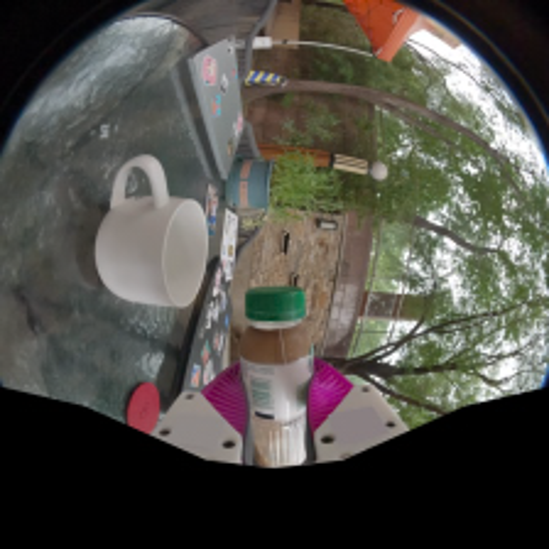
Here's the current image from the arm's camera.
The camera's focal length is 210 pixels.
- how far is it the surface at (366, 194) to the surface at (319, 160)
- 0.89 m
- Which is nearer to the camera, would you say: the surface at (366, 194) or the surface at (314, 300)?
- the surface at (366, 194)
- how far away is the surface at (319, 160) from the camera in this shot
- 2.25 m
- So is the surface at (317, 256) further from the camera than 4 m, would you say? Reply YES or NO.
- NO
